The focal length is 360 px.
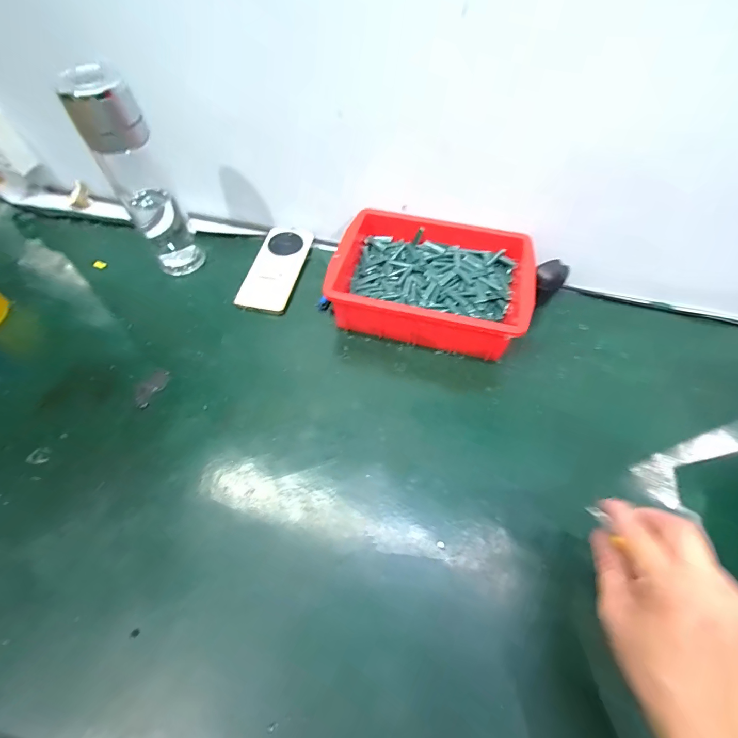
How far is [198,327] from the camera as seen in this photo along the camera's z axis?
49.0 cm

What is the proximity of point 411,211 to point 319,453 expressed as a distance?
0.47 meters

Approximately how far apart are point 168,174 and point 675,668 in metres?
0.69

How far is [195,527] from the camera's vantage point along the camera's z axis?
1.159 feet

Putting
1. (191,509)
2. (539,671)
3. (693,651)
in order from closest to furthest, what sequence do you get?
(693,651) < (539,671) < (191,509)

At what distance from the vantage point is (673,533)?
24.4 centimetres

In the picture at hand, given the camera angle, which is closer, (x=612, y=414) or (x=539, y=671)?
(x=539, y=671)

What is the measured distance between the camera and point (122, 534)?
35.2cm

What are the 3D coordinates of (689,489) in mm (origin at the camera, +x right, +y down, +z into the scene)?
(335, 126, 374)

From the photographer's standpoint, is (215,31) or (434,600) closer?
(434,600)

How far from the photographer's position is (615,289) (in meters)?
0.64

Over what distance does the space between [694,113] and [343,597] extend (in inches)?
31.09

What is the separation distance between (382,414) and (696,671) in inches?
11.79

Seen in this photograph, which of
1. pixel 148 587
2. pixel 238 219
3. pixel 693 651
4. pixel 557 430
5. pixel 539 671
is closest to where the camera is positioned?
pixel 693 651

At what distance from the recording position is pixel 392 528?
0.36 metres

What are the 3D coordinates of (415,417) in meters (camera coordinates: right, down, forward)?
(0.054, 0.056, 0.416)

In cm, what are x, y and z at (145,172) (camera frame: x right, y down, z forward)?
(-29.1, -25.6, 46.5)

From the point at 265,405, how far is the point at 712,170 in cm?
72.6

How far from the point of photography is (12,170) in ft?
1.95

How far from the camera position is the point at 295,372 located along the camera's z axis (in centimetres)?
45.8

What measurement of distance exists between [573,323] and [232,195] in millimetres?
556

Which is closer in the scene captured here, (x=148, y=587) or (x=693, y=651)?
(x=693, y=651)

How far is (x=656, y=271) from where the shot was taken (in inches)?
23.56
